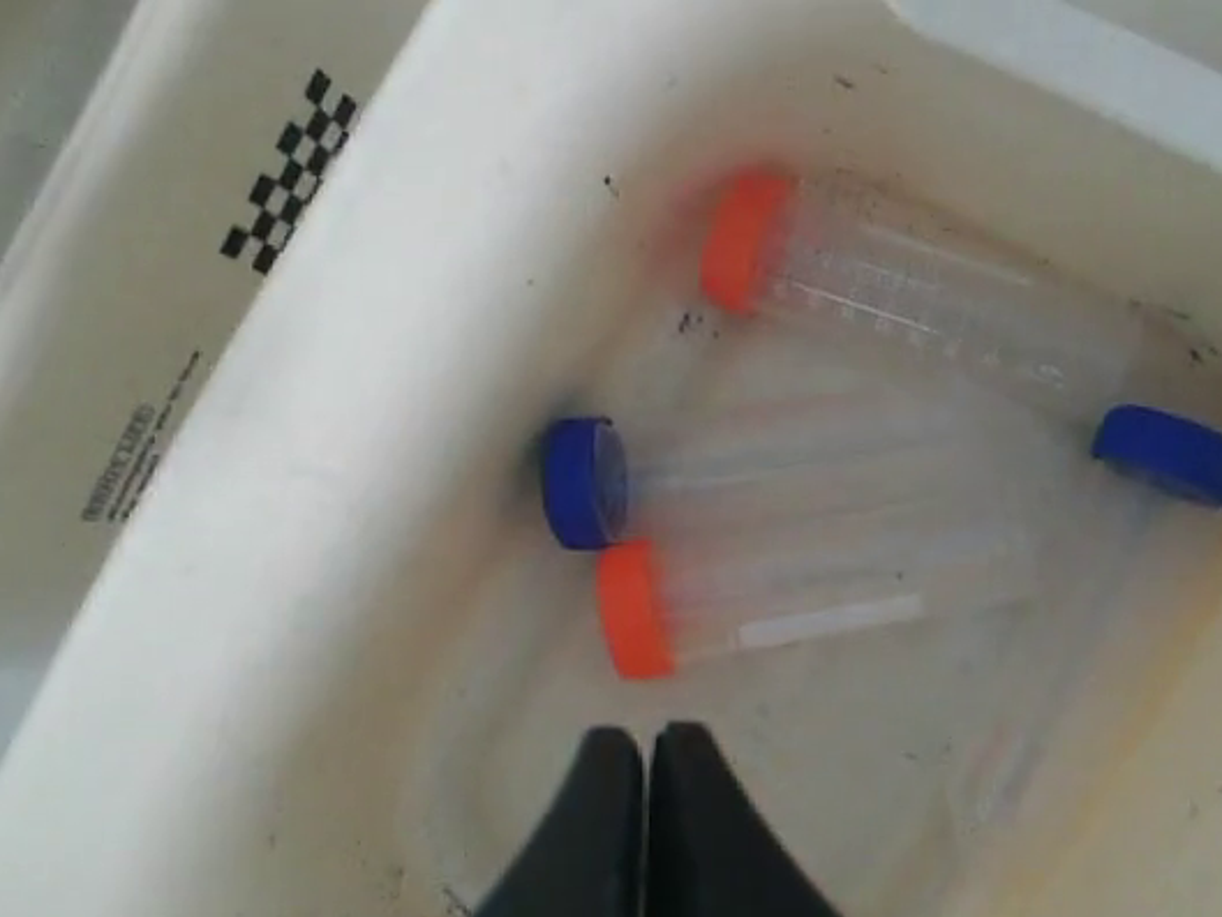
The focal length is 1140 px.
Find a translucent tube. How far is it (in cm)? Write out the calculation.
Position in the image: (802, 252)
Edge pixels: (715, 224), (1142, 362)
Span in pixels = √((1142 - 715)² + (362 - 224)²) = 449 px
True span ≈ 11.1 cm
Depth = focal length · true span / span in pixels = 1140 · 11.1 / 449 = 28.2 cm
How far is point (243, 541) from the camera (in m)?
0.196
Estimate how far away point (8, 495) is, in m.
0.228
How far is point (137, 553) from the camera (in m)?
0.181
